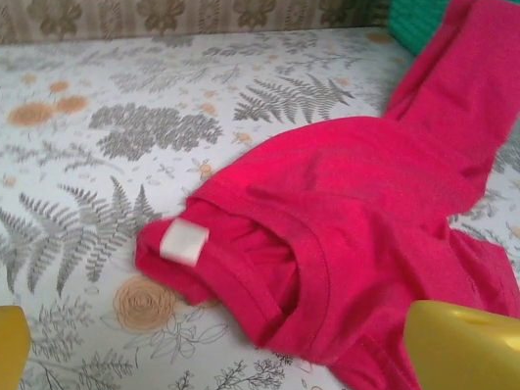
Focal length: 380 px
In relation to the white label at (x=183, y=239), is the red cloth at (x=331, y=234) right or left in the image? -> Right
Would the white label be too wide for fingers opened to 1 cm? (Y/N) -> Y
